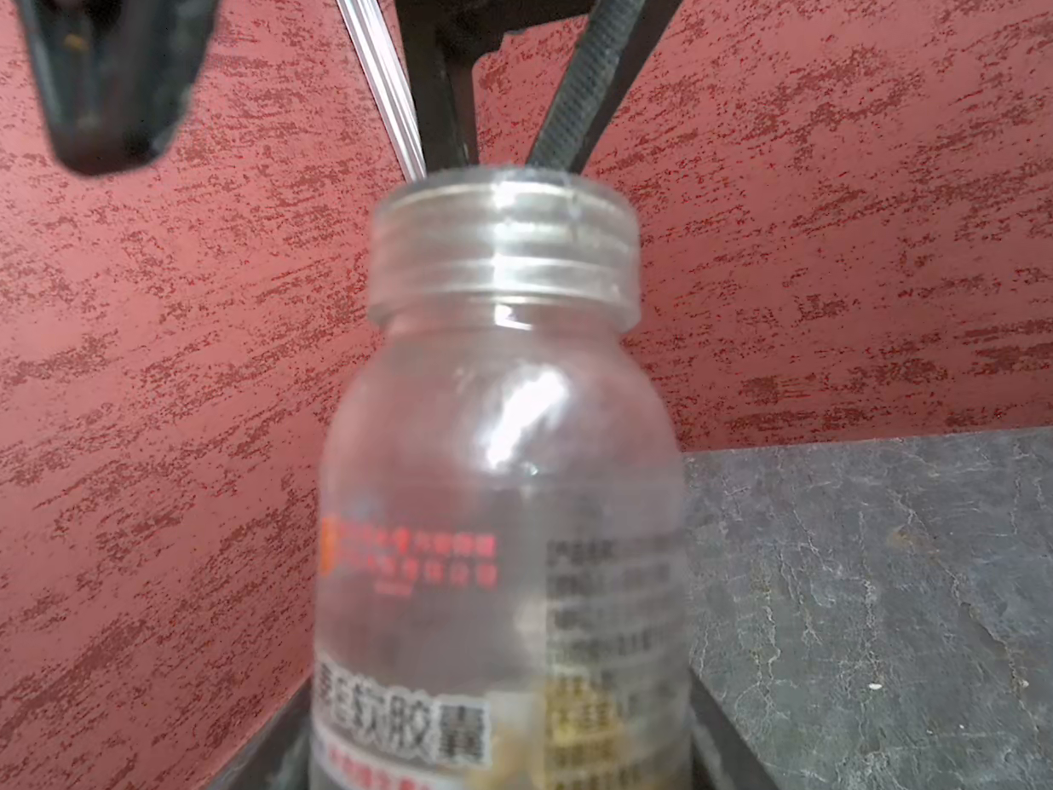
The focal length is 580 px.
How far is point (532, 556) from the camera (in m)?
0.060
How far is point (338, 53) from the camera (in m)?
0.697
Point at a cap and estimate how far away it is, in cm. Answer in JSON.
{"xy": [490, 231], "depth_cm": 6.8}
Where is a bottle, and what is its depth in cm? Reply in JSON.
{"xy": [501, 735], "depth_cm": 5.7}
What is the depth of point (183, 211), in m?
0.522
